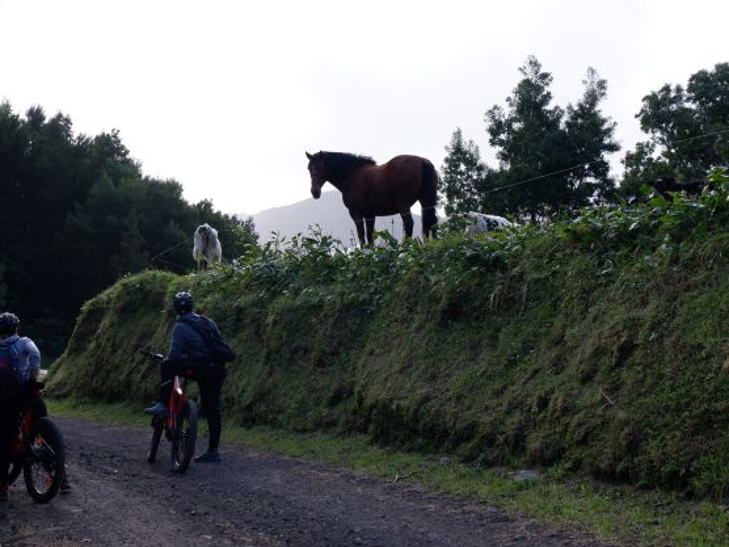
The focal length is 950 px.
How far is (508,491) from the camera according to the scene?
8406 millimetres

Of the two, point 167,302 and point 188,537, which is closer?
point 188,537

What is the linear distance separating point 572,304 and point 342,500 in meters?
3.46

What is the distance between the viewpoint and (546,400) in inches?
375

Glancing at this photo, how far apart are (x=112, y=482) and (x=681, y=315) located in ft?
19.7

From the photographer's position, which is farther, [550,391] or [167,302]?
[167,302]

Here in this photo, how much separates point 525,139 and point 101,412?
2574 centimetres

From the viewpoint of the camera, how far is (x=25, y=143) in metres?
53.4

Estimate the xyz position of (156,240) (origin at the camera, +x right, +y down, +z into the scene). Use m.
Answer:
(-11.42, -1.80, 51.95)

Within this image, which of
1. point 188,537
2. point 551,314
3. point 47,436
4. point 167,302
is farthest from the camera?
point 167,302

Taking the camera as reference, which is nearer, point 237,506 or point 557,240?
point 237,506

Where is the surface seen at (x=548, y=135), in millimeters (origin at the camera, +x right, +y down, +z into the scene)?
(7799, -5828, 40090)

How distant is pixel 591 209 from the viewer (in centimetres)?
1107

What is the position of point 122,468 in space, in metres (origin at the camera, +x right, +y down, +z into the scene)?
(-2.80, 2.26, 10.91)

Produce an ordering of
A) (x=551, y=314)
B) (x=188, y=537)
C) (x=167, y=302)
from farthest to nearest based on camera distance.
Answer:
(x=167, y=302) > (x=551, y=314) > (x=188, y=537)

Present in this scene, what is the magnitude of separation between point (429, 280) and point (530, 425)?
4074 millimetres

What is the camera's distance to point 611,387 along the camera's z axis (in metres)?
8.84

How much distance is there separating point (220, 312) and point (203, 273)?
8.77 feet

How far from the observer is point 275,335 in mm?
15849

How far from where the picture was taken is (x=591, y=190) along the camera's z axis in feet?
133

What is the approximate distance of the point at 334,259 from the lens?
16.5m

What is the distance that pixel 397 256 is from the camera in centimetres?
1472

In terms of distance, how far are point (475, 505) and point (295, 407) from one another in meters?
6.17
